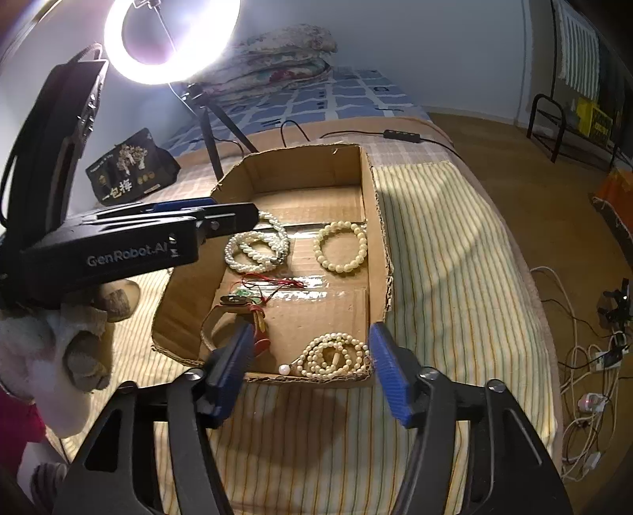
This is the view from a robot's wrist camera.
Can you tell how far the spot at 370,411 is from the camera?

About 15.3 centimetres.

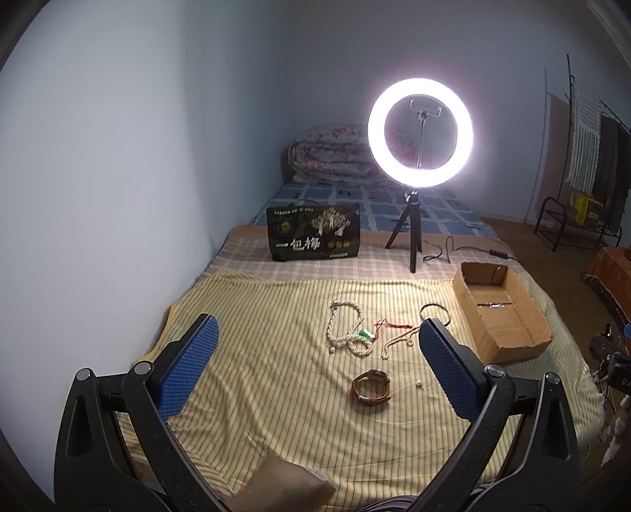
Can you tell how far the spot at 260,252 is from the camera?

About 67.6 centimetres.

